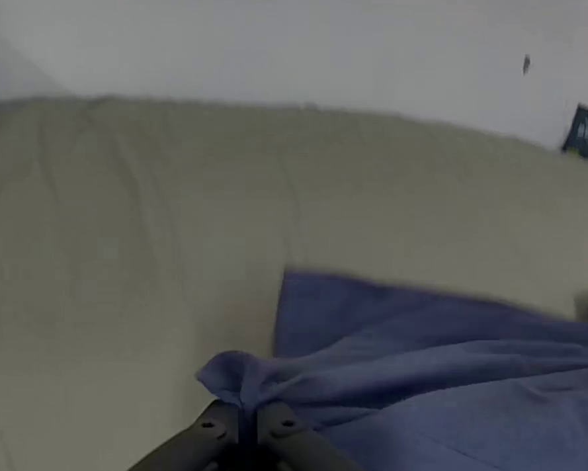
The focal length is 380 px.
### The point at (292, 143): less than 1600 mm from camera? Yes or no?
Yes

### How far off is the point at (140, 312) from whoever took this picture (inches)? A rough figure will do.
14 in

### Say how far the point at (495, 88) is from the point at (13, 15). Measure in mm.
1214 mm

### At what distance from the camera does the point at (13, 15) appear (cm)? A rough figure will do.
65 cm

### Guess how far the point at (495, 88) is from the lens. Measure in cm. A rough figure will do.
82 cm

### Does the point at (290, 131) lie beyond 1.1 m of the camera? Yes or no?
No

